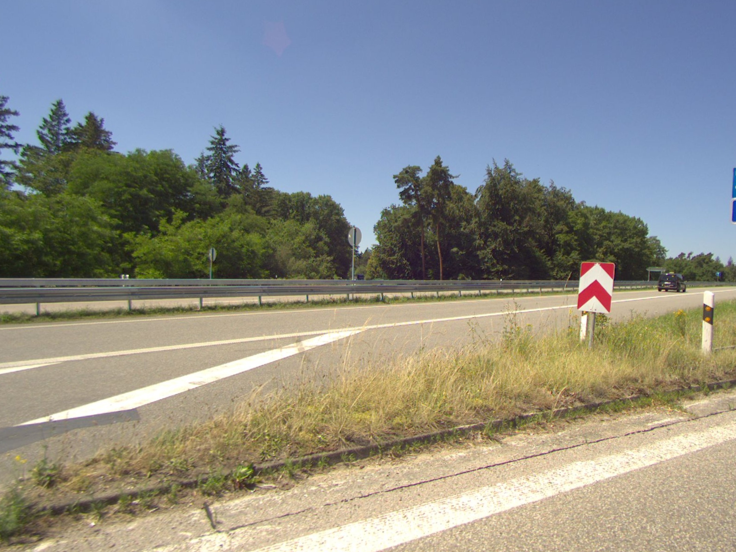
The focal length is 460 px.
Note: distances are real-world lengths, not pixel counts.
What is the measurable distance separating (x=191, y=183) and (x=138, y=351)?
47294 millimetres

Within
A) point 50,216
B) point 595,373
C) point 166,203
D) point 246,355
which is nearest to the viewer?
point 595,373

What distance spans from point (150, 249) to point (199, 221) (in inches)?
245

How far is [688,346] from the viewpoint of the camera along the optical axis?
6794 mm

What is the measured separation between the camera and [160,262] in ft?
136

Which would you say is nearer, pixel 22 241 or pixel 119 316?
pixel 119 316

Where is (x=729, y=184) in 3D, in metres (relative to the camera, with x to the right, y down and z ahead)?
(12.17, -2.97, 15.15)

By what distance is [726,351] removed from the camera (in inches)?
261

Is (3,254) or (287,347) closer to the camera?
(287,347)

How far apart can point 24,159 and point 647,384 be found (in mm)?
63071

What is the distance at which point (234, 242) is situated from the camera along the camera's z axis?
4815cm

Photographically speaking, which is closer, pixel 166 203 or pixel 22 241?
pixel 22 241

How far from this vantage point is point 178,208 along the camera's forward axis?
43.5m

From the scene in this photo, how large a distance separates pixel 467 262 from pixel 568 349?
7332cm

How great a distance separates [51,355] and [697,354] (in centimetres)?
886

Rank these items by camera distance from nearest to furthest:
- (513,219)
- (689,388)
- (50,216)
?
(689,388), (50,216), (513,219)

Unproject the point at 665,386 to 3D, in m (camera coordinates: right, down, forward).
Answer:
(3.53, 1.26, 5.33)

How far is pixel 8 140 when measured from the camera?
4316 centimetres

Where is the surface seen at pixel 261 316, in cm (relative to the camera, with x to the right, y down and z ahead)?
(-258, 93, 1114)

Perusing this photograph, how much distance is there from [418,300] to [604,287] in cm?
1075

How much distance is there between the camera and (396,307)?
14.6 m

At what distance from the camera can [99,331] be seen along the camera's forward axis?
8438mm

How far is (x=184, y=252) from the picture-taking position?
42.1 m
